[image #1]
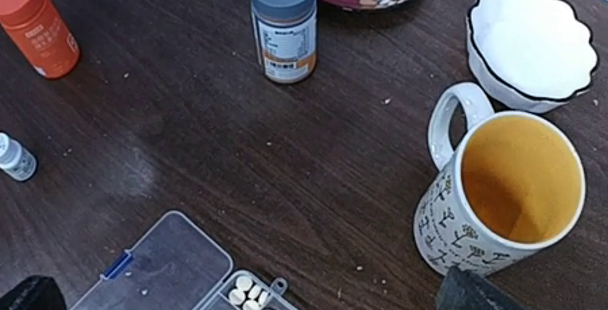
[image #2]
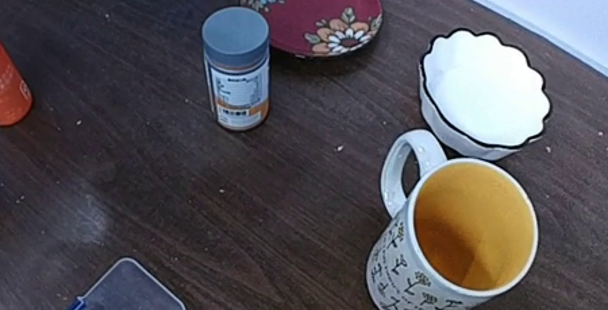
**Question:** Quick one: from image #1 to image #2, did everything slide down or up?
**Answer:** down

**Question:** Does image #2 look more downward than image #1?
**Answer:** no

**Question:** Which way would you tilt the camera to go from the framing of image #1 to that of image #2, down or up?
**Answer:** up

